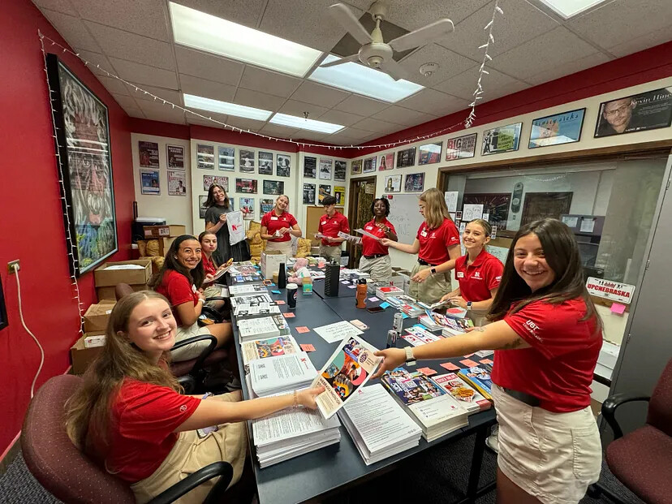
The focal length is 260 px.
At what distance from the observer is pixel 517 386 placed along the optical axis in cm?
97

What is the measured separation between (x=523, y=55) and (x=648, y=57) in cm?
92

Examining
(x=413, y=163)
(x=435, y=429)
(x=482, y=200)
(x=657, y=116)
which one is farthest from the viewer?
(x=413, y=163)

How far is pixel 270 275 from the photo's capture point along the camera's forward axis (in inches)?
109

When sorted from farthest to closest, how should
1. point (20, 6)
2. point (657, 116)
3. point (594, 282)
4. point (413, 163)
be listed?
1. point (413, 163)
2. point (594, 282)
3. point (657, 116)
4. point (20, 6)

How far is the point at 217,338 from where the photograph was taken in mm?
1858

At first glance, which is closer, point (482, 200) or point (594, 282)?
point (594, 282)

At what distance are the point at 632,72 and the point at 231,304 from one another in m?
3.82

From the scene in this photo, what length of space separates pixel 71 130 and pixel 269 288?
7.41 ft

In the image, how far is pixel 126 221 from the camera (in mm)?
4203

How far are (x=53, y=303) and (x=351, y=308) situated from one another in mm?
2337

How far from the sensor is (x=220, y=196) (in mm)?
3506

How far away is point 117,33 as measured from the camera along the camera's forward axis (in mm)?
2238

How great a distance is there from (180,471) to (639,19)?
3.65 meters

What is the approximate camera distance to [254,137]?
5.40 metres

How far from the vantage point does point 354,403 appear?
108 centimetres

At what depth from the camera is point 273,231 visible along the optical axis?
3.70 metres

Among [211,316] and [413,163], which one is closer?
[211,316]

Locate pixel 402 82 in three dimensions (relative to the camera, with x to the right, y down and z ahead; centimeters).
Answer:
(76, -194, 301)

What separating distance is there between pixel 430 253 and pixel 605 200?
175 cm

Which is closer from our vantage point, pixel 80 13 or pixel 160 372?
pixel 160 372

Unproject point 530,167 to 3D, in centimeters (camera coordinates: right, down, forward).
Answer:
(230, -100, 311)

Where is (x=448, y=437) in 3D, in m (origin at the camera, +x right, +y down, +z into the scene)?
(0.43, 0.71, 1.01)
